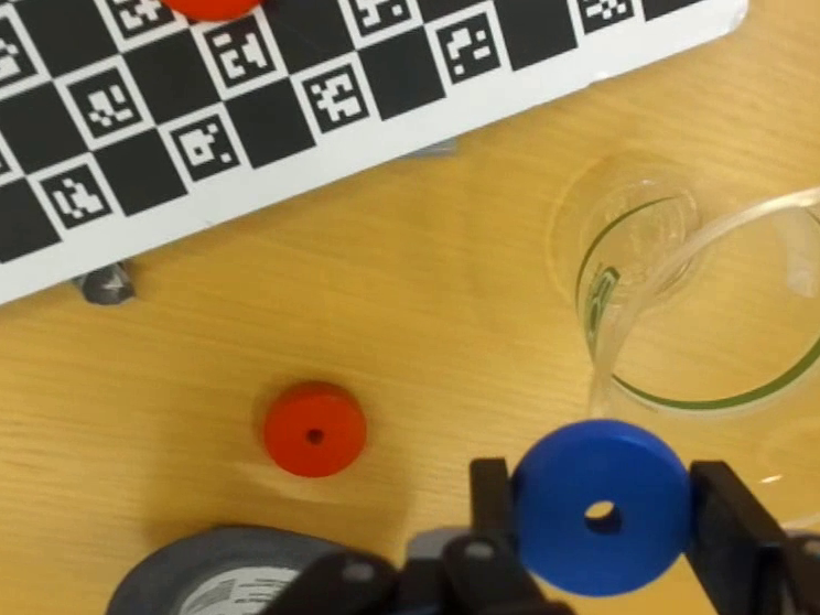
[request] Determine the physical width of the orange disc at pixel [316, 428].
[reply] 1.5 inches
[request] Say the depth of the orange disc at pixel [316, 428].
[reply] 11.6 inches
